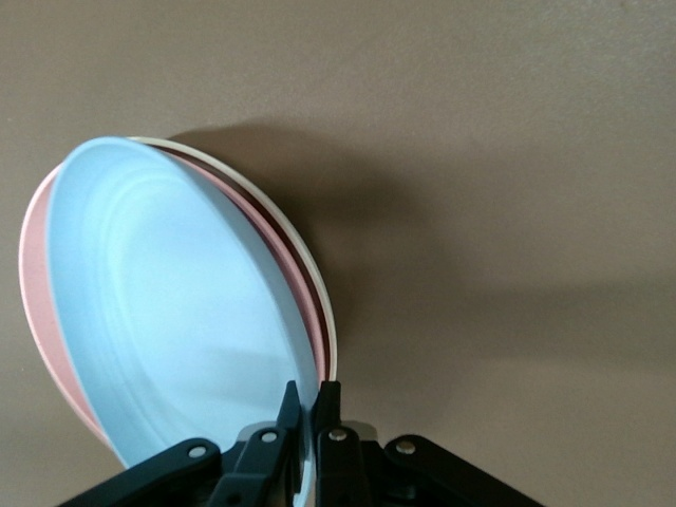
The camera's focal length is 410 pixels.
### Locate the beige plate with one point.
(322, 300)

